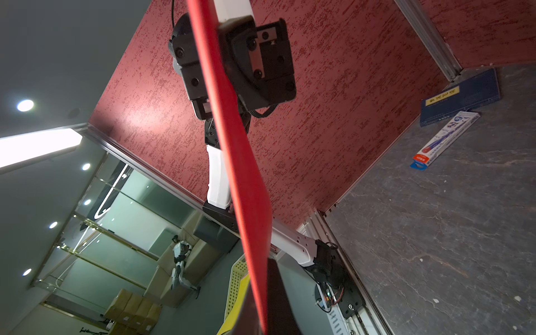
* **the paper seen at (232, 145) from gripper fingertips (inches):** 2.6
